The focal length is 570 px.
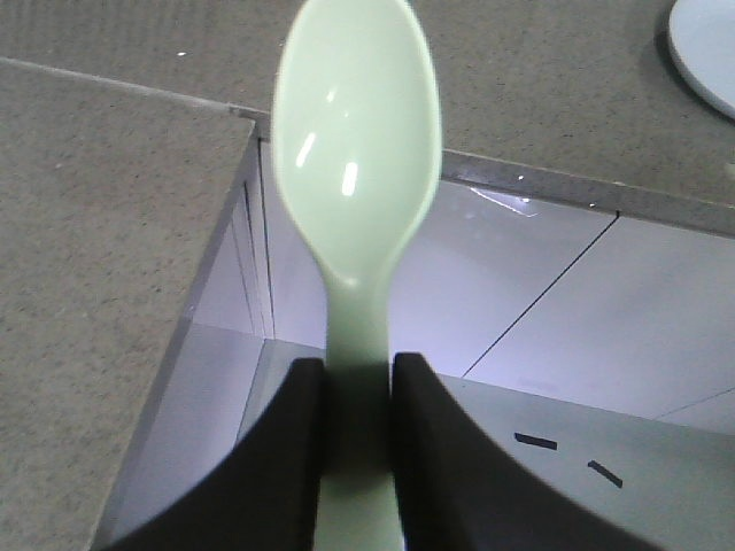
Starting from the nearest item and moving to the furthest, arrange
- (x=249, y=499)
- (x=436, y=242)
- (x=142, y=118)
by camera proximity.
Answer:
(x=249, y=499), (x=142, y=118), (x=436, y=242)

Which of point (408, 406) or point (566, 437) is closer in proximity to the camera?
point (408, 406)

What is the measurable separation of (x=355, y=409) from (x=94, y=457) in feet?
1.023

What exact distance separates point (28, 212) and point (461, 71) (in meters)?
0.447

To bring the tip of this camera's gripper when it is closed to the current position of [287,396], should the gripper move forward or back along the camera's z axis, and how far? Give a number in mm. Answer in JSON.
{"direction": "back", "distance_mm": 24}

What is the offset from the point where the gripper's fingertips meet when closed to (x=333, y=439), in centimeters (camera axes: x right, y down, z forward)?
(-0.7, 2.8, 5.5)

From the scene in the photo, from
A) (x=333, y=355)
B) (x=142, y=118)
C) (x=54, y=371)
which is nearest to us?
(x=333, y=355)

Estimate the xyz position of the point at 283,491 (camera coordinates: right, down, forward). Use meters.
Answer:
(-0.009, 0.030, 0.071)

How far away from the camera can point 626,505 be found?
1200mm

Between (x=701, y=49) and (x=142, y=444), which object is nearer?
(x=142, y=444)

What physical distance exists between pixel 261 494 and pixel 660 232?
658 mm

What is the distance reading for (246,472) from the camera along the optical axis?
76 millimetres

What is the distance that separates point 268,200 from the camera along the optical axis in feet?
2.244

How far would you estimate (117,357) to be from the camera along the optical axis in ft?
1.443

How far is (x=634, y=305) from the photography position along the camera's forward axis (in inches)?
31.12

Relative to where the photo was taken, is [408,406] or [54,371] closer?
[408,406]

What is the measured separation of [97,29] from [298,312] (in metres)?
0.583

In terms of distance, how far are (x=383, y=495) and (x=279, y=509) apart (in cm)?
12.4

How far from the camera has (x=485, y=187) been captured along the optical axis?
61.2cm

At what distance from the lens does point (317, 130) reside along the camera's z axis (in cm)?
13.9

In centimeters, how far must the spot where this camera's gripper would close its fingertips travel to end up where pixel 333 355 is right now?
4.2

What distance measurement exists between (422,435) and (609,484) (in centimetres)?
131.9

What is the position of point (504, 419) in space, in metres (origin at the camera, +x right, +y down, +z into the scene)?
(0.316, 0.359, 1.223)

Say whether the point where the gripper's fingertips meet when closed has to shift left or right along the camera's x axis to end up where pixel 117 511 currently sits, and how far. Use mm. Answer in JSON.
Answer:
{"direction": "left", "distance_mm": 173}

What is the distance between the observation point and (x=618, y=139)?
0.592 metres

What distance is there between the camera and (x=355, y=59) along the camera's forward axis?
0.454 ft

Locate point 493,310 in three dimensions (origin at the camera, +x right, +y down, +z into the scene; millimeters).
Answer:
(212, 92, 886)
